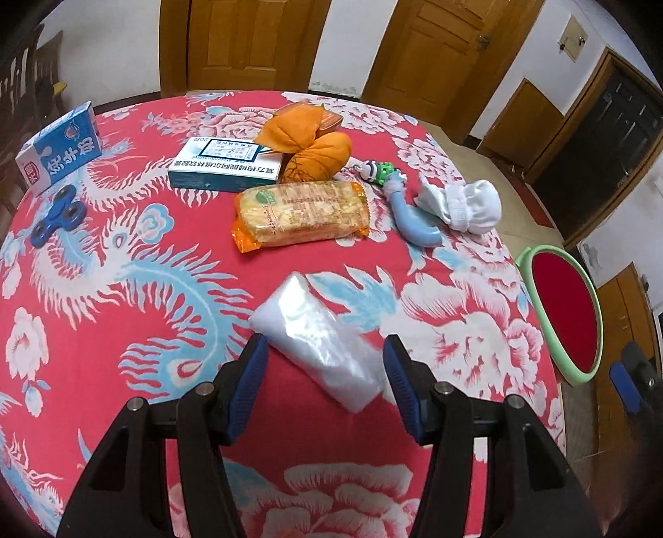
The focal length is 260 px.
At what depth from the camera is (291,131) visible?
0.16 metres

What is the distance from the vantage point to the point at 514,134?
155.3 centimetres

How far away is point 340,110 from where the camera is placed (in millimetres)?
301

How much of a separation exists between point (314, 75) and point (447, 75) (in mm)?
1073

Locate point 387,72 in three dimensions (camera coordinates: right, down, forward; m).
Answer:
(0.421, -1.447, 1.374)

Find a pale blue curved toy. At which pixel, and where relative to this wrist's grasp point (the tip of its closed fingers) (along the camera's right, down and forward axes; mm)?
[412,219], offset (65, -77, 58)

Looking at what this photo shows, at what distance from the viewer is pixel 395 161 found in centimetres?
25.6

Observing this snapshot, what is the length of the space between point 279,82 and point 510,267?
1832 mm

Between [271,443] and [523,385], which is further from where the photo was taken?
[523,385]

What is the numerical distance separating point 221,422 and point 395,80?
2.08 metres

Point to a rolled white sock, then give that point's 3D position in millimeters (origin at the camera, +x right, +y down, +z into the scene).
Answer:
(464, 202), at (116, -61, 190)

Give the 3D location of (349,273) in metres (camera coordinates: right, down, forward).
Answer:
(0.013, 0.000, 0.166)

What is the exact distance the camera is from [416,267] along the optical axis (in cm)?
18.3

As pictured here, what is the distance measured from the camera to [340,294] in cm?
15.7

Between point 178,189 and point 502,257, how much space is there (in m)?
0.31

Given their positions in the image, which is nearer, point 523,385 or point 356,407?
point 356,407

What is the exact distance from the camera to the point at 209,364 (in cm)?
11.9

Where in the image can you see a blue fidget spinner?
(57,221)

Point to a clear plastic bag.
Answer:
[318, 331]

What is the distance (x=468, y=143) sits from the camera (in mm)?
1741

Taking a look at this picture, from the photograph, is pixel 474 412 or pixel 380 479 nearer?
pixel 474 412
